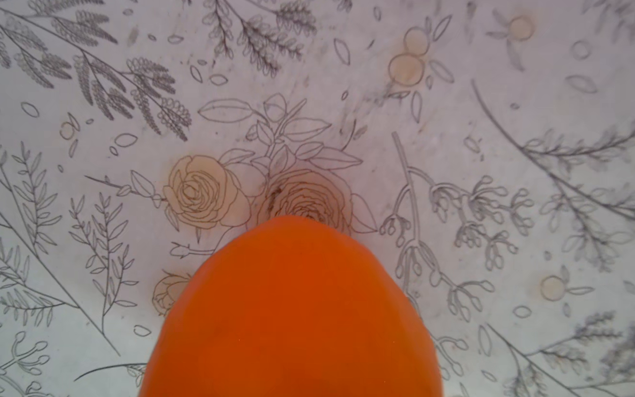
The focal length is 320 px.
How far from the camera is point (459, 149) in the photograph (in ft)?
0.387

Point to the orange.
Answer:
[290,351]

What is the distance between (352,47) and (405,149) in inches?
1.53

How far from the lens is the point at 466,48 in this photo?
0.115m

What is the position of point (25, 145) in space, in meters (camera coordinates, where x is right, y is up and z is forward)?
(-0.111, 0.019, 0.116)

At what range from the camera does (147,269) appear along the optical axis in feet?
0.394

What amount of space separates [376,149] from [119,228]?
0.100m

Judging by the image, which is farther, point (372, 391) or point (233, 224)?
point (233, 224)

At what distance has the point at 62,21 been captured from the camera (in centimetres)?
11.2

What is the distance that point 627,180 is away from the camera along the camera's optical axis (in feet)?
0.391

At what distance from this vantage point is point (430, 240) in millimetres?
120

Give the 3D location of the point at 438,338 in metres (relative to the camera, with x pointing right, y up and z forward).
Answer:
(0.044, -0.049, 0.123)

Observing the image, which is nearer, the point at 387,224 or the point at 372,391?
the point at 372,391

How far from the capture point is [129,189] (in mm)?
118

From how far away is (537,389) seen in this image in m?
0.125

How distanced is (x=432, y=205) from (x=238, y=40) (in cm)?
8.9

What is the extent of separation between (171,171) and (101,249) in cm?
4.0
